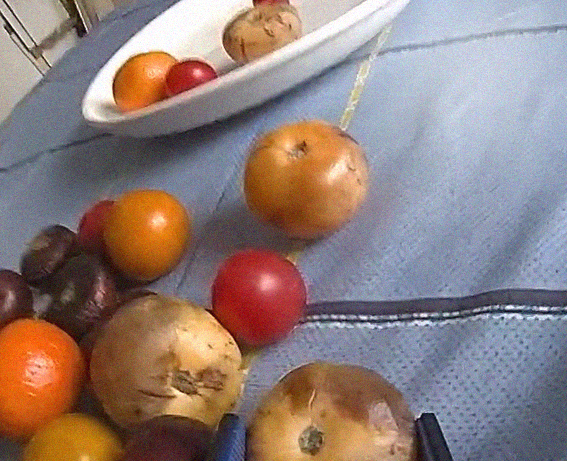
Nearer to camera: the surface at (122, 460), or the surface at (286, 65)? surface at (122, 460)
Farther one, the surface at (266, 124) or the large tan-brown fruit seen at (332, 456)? surface at (266, 124)
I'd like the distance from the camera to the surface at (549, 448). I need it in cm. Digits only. 10.2
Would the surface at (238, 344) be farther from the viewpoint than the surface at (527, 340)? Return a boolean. True
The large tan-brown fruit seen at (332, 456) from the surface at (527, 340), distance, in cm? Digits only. 6.7
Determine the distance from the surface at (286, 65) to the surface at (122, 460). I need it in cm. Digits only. 18.8
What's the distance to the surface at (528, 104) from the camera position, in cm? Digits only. 19.8
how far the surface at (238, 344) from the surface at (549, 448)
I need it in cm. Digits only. 10.6
